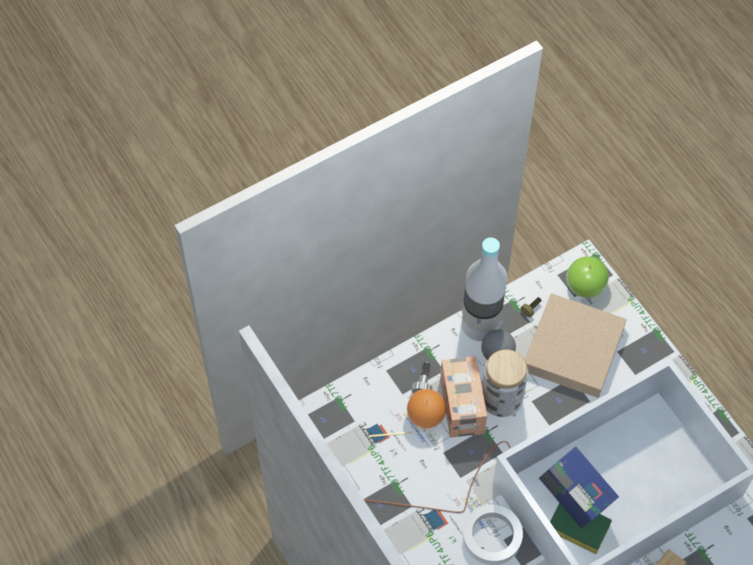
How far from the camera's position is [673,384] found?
2877 mm

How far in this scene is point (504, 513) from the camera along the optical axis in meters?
2.817

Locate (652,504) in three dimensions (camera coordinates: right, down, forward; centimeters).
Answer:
(50.6, 40.6, 284.9)

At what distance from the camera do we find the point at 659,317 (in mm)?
3760

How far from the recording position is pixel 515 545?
278.7 cm

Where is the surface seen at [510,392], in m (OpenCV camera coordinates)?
(0.245, 0.201, 2.838)

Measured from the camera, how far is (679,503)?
9.349 ft

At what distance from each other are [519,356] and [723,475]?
1.437ft

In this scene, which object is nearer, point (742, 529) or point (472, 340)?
point (742, 529)

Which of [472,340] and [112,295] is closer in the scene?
[472,340]

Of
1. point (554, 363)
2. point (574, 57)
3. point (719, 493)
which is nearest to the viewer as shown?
point (719, 493)

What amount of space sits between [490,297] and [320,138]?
4.161ft

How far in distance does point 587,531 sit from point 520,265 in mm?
1147

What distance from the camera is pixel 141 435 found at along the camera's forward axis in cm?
360.5

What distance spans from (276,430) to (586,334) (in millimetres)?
642

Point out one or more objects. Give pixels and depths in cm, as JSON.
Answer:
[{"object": "jar", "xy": [504, 382], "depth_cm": 282.2}, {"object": "box", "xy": [463, 396], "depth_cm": 287.0}]

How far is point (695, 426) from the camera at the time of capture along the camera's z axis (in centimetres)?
287.9

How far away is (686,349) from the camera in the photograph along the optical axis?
3718mm
